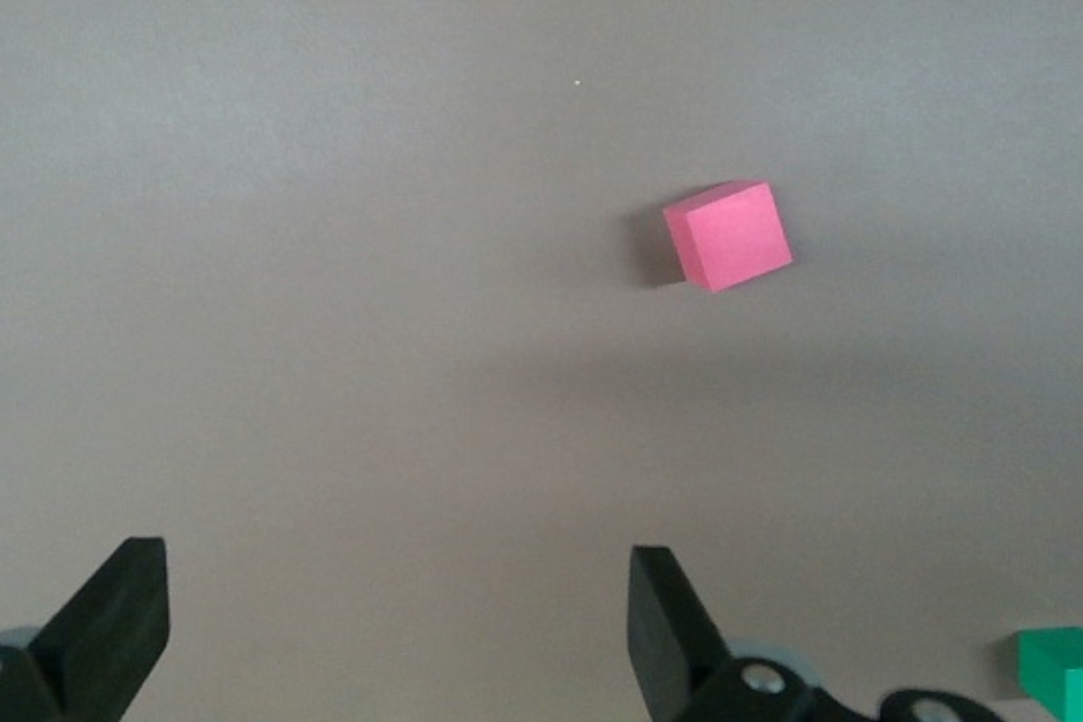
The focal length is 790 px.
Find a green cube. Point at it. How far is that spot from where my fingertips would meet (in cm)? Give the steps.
Where the fingertips would meet: at (399, 589), depth ≈ 16.4 cm
Green cube: at (1053, 654), depth ≈ 61.7 cm
Forward = object depth - fingertip depth = 61.7 - 16.4 = 45.3 cm
Right of the fingertips ≈ 48.8 cm
Down from the fingertips ≈ 22.3 cm
Straight-line distance = √(forward² + right² + down²) = √(45.3² + 48.8² + 22.3²) = 70.2 cm
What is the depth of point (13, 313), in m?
0.61
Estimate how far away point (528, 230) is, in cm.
59.6
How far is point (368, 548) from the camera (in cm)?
63.9
